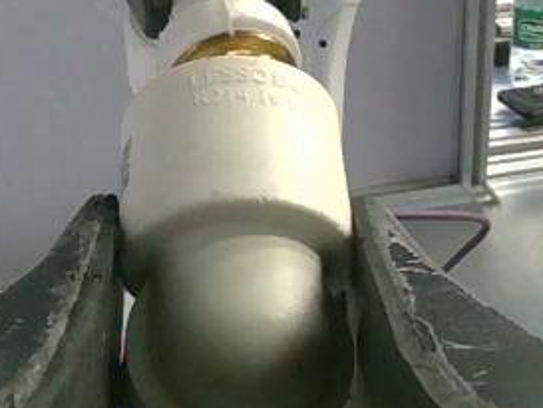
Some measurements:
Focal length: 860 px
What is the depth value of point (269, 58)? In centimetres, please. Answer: Roughly 13.8 centimetres from the viewpoint.
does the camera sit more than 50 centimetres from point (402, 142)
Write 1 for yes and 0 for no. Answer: 1
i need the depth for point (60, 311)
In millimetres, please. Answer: Its depth is about 95 millimetres.
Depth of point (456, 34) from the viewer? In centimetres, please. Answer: The depth is 89.2 centimetres.
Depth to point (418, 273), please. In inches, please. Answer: The camera is 4.2 inches from point (418, 273).
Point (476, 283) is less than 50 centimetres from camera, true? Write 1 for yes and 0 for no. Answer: 0
